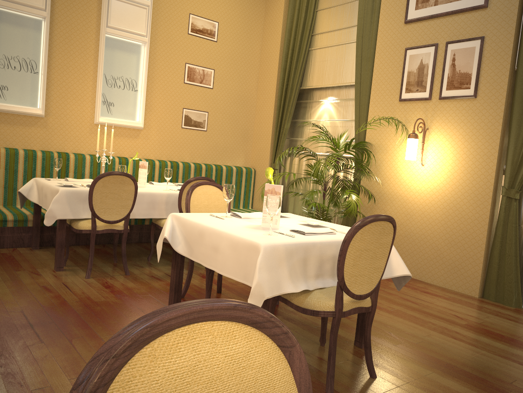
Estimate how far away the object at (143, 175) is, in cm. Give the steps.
Opposite edges: (144, 161), (141, 186)
Actual size ≈ 27.8 cm
Size in the image = √((144 - 141)² + (186 - 161)²) = 25 px
Focal length ≈ 450 px
Depth = focal length · actual size / size in the image = 450 · 27.8 / 25 = 500.4 cm
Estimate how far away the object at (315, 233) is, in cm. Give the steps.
Opposite edges: (291, 231), (335, 233)
Actual size ≈ 27.6 cm
Size in the image = √((335 - 291)² + (233 - 231)²) = 44 px
Depth = focal length · actual size / size in the image = 450 · 27.6 / 44 = 282.3 cm
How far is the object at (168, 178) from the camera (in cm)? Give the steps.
Opposite edges: (168, 168), (168, 189)
Actual size ≈ 22.4 cm
Size in the image = 189 - 168 = 21 px
Depth = focal length · actual size / size in the image = 450 · 22.4 / 21 = 480.0 cm
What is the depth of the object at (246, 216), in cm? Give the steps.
Opposite edges: (230, 215), (261, 216)
Actual size ≈ 22.4 cm
Size in the image = √((261 - 230)² + (216 - 215)²) = 31 px
Depth = focal length · actual size / size in the image = 450 · 22.4 / 31 = 325.2 cm
